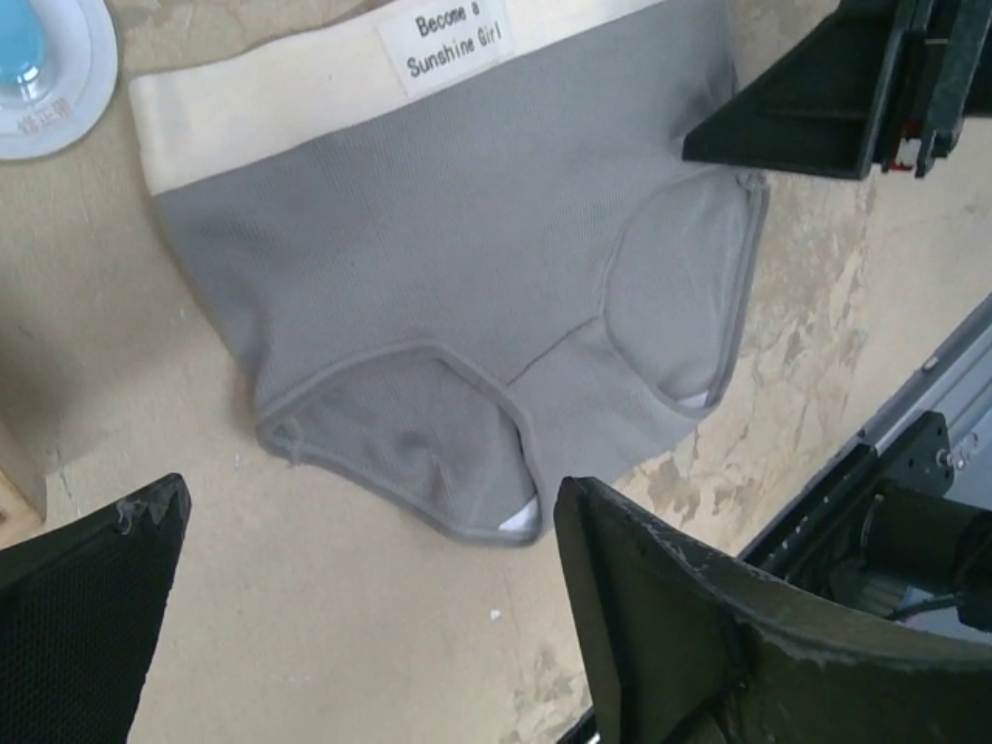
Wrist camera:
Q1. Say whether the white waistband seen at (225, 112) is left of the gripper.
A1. yes

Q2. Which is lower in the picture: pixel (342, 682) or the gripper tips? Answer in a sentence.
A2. Pixel (342, 682) is lower in the picture.

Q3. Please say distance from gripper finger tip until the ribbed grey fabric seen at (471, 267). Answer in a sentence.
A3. Distance from the claw tips to the ribbed grey fabric seen at (471, 267) is estimated at 16.1 cm.

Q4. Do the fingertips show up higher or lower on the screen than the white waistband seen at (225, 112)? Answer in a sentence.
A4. The fingertips are lower in the image.

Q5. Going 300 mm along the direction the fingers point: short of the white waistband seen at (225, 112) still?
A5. no

